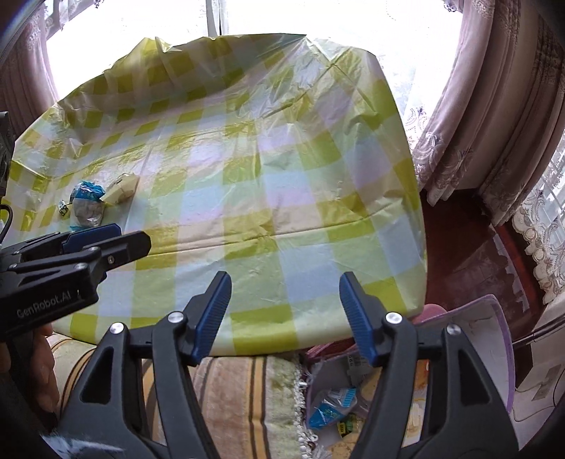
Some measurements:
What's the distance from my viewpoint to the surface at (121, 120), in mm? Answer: I'd say 432 millimetres.
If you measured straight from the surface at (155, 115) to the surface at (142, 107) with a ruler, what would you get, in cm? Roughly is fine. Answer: It comes to 9 centimetres.
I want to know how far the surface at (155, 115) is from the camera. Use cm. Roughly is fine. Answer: That's 44 centimetres.
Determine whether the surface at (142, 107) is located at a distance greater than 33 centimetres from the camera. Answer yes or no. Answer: yes
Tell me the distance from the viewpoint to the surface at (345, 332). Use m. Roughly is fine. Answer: Around 0.18 metres.
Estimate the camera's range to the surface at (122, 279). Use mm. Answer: 194 millimetres.
